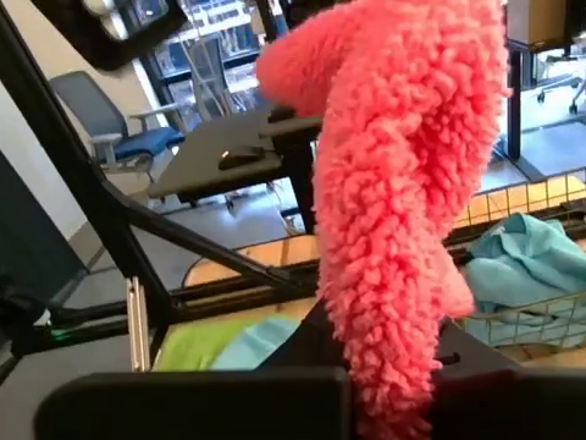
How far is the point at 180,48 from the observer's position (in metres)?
3.388

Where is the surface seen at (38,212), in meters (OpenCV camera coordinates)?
(-1.509, -0.048, 2.513)

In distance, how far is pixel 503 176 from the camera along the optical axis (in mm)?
2393

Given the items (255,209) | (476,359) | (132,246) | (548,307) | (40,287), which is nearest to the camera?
(476,359)

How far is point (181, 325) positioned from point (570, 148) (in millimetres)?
2769

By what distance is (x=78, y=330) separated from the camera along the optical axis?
723mm

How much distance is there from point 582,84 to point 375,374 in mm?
3807

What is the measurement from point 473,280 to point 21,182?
2.660 meters

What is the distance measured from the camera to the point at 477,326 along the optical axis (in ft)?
1.489

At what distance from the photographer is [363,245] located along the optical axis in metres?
0.070

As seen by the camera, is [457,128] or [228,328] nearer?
[457,128]

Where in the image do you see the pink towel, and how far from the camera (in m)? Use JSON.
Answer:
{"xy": [392, 330], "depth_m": 0.063}

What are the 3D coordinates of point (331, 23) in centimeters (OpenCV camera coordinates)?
(0.9, -4.3, 8.6)

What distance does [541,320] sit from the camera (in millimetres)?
410

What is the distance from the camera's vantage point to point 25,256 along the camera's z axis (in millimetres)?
2393

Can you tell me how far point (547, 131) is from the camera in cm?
273.6

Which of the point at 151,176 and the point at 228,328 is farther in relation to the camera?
the point at 151,176

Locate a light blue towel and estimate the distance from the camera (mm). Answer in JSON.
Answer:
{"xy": [534, 264], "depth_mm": 427}

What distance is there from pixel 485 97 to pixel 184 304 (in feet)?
2.216
